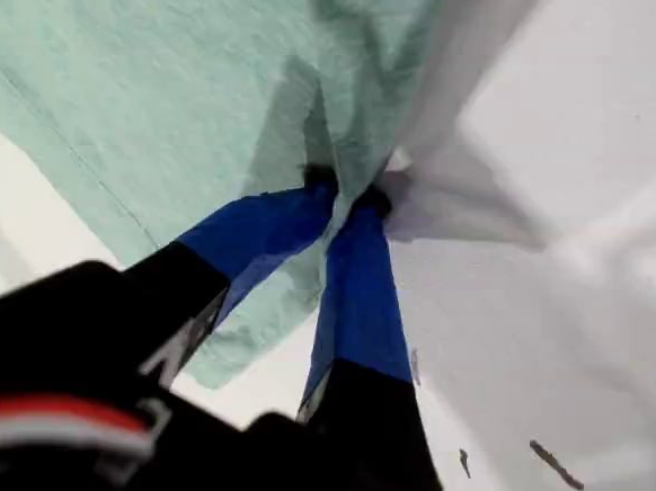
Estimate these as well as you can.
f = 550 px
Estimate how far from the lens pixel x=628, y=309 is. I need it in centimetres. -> Somewhere near 15 cm.
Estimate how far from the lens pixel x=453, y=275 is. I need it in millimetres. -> Estimated at 174 mm.
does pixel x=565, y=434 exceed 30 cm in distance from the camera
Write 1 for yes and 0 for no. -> 0
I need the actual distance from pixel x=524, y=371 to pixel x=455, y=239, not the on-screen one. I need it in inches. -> Looks like 2 in.
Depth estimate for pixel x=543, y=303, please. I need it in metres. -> The depth is 0.16 m.
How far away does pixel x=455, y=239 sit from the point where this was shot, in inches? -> 7 in.
